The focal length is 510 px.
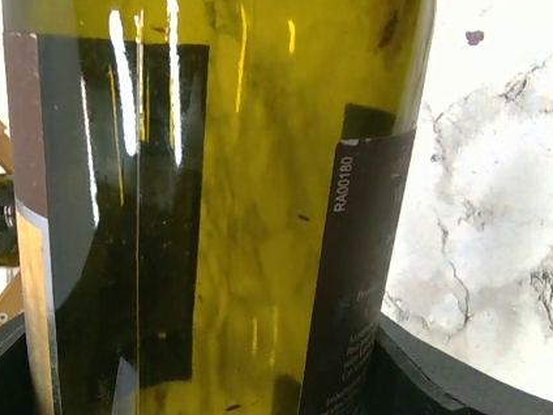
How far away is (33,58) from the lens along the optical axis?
2.71 inches

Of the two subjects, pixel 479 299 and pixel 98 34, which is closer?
pixel 98 34

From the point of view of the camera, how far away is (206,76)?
6.6 centimetres

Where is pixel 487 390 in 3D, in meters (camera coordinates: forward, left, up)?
(0.082, -0.033, -0.029)

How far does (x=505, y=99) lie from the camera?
0.258m

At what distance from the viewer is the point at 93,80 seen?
0.066 meters

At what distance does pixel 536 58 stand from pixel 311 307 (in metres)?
0.222

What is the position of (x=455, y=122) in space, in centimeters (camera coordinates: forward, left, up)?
(27.1, -9.0, 4.3)

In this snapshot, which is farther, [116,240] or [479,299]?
[479,299]

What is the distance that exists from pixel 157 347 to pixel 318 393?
0.030 metres

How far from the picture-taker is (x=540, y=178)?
24.8 centimetres

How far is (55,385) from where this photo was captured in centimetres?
8.0

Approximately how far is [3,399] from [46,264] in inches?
1.51

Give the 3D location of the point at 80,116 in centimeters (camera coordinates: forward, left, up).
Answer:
(6.7, 2.6, 1.2)

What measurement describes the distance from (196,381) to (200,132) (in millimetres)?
38

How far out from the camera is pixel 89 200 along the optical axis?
7.0 cm

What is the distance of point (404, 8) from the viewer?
0.073m

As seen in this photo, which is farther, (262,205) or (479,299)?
(479,299)

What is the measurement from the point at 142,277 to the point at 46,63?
3.2cm

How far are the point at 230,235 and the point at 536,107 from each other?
0.734 ft

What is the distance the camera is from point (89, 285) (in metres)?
0.073
